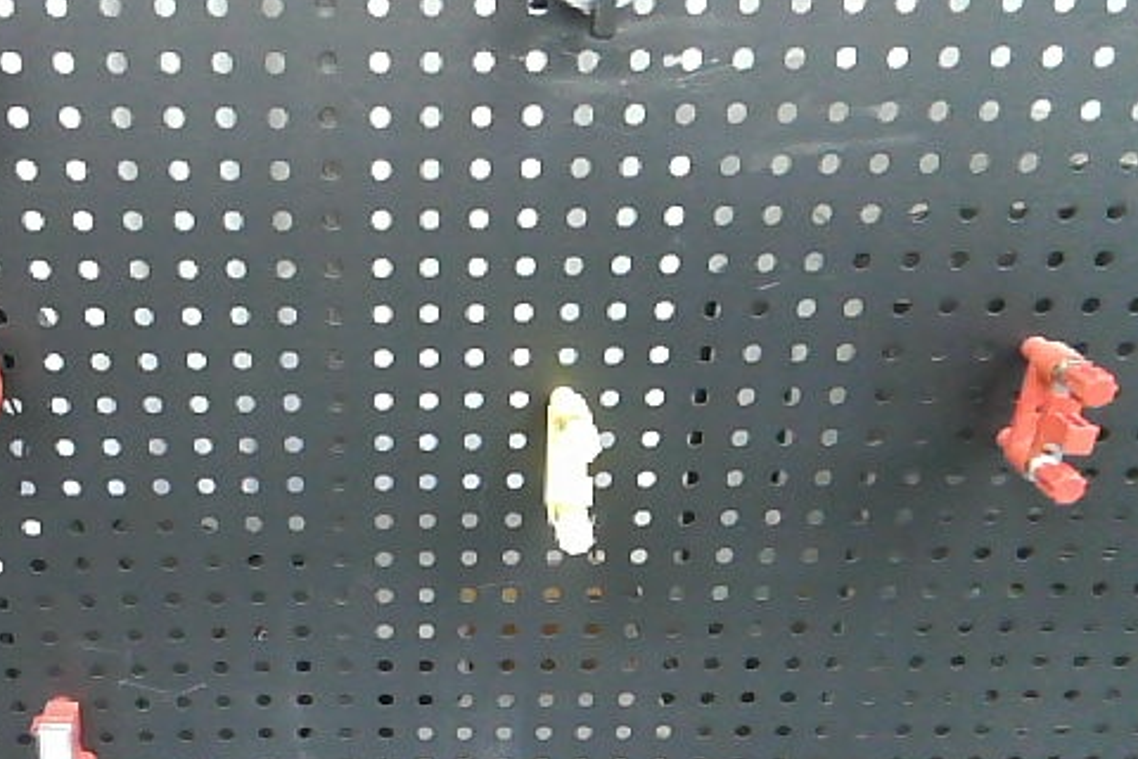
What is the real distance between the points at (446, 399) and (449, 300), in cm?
3.6
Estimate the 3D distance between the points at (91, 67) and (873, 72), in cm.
24.1
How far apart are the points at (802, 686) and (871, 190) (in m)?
0.191
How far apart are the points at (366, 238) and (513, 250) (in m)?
0.048
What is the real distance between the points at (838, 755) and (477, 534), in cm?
18.0
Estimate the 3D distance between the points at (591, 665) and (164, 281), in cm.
21.3
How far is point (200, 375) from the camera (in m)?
0.396
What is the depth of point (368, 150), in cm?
36.5
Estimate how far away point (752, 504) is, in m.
0.425
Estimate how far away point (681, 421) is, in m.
0.408
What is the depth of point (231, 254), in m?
0.379
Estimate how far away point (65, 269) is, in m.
0.380
